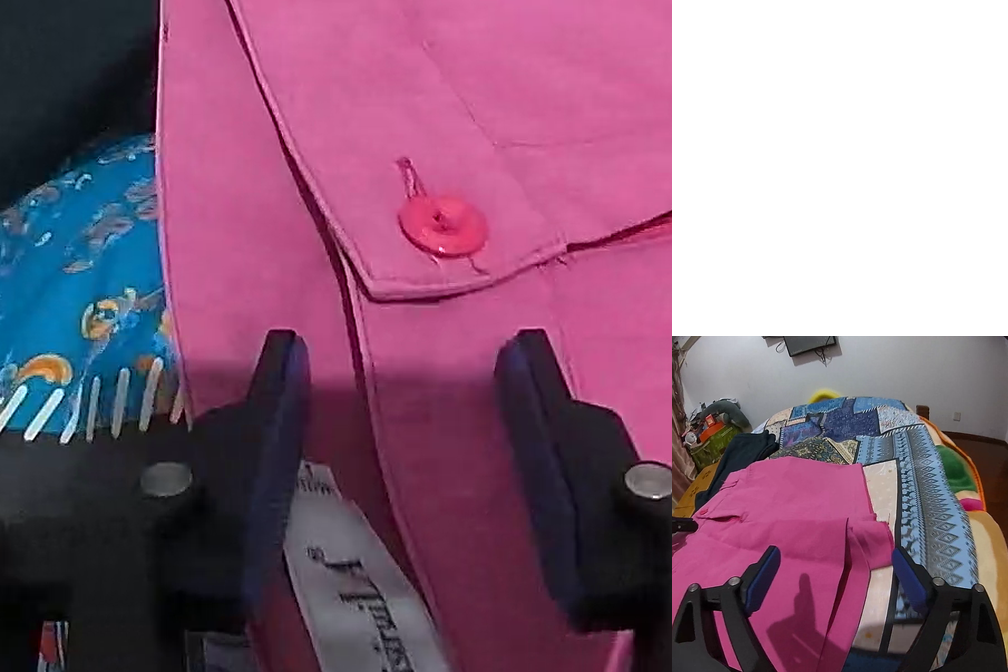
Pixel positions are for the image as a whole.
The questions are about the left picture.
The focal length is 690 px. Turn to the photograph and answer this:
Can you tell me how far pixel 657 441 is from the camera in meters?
0.12

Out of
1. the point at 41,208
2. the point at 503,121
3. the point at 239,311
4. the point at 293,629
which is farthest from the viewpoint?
the point at 41,208

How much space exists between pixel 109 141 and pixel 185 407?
4.37 inches

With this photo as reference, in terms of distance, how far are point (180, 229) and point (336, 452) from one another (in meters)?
0.05

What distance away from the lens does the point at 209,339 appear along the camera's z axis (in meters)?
0.12

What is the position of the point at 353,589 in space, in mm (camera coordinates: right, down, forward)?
(2, 39, 101)

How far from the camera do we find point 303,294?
0.12 metres

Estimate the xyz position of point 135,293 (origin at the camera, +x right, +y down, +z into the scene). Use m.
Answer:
(-0.045, -0.008, 0.151)

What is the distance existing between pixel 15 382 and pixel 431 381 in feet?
0.34

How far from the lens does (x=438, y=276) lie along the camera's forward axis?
0.402 ft

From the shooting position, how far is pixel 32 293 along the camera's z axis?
0.564 ft

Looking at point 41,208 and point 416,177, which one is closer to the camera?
point 416,177

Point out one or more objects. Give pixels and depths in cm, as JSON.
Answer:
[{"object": "white label", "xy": [377, 666], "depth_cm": 9.4}, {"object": "pink button", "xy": [440, 227], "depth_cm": 12.6}]

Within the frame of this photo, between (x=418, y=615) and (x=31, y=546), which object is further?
(x=418, y=615)

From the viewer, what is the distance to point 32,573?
0.242 feet

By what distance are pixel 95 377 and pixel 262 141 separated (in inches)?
2.51

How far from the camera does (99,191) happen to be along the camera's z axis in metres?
0.18

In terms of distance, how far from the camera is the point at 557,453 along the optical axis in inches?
3.45
